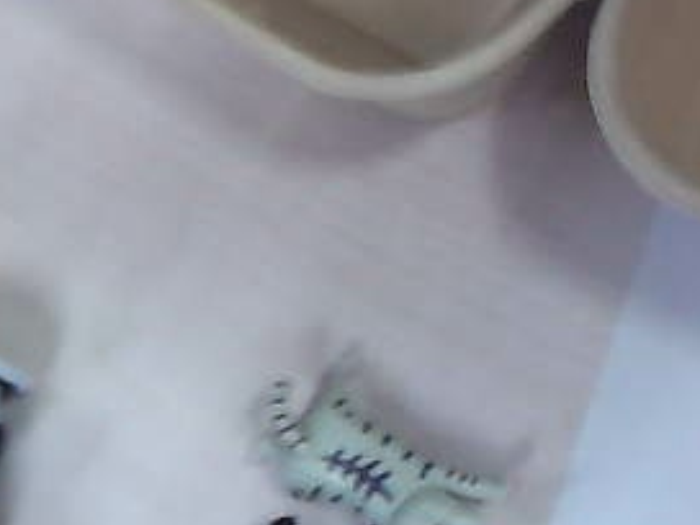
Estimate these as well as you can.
- What depth does the camera see the spot at (405, 518) at in centimetres? No need to be exact.
- ~26 centimetres
- depth of the spot at (150, 124)
(Unit: centimetres) No need to be exact.
- ~32 centimetres
- Tell me how far into the scene the spot at (580, 503) sits, measured from the camera. (Unit: centimetres) No need to be exact.
- ~26 centimetres
- The spot at (150, 124) to the spot at (580, 503), how far in centimetres? No need to be exact.
- ~15 centimetres
